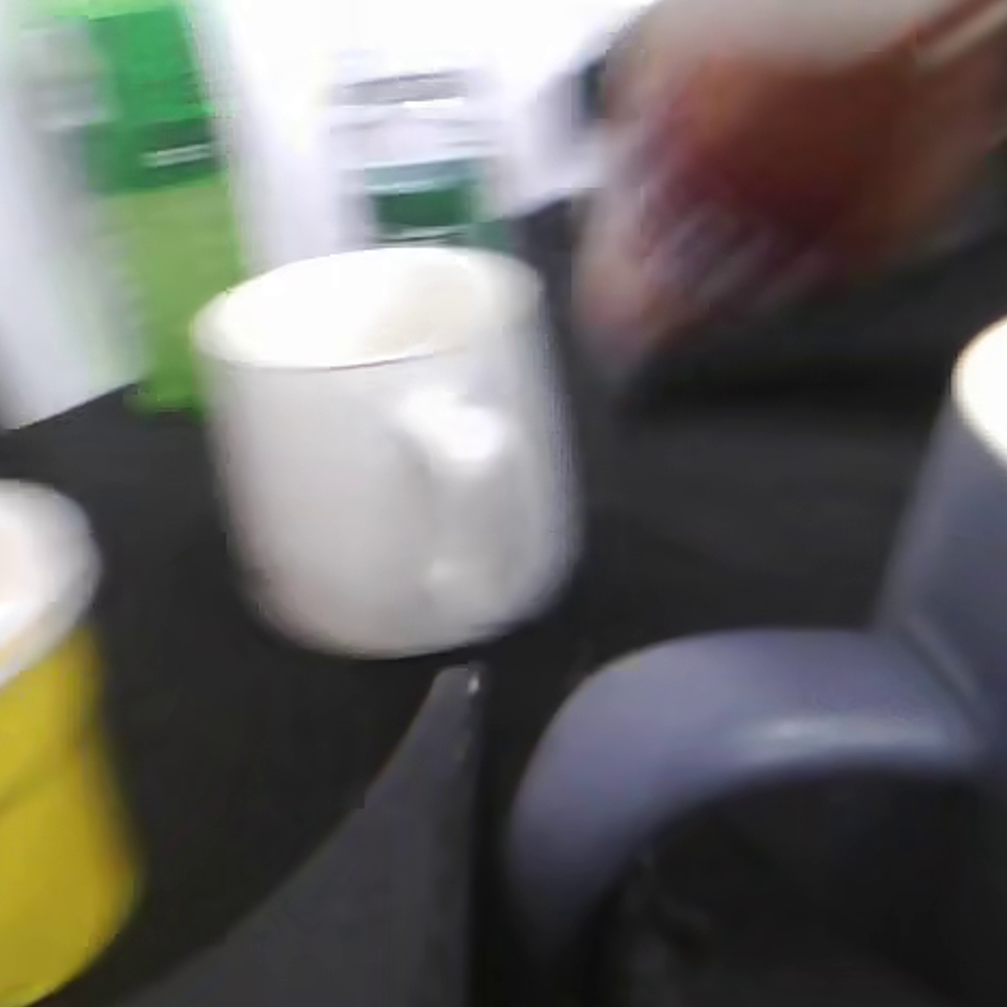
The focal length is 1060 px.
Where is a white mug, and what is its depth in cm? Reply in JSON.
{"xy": [389, 443], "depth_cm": 25.4}
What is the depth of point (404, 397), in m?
0.251
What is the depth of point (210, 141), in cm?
38.9
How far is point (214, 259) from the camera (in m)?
0.405
